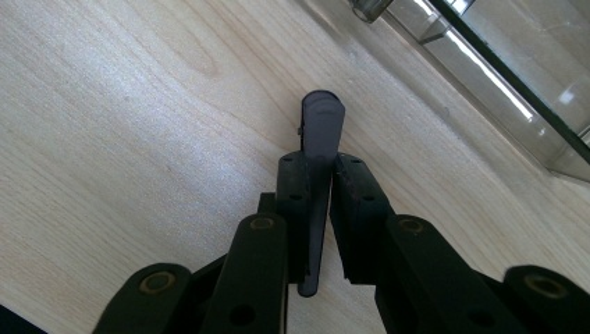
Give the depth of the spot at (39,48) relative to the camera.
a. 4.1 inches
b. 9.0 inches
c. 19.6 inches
a
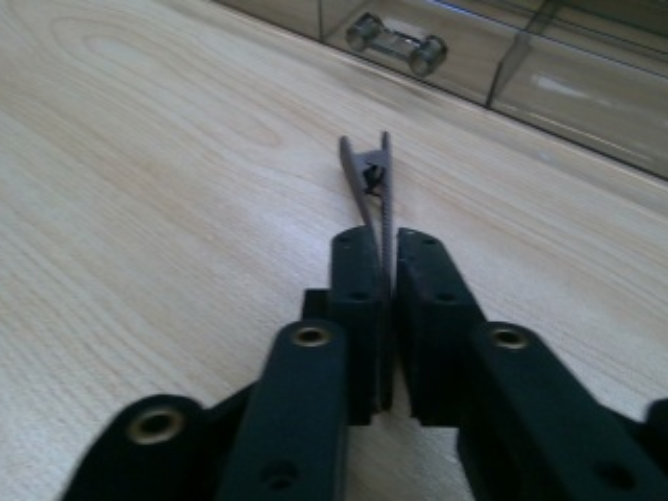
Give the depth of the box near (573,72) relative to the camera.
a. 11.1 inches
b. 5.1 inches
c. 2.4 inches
b
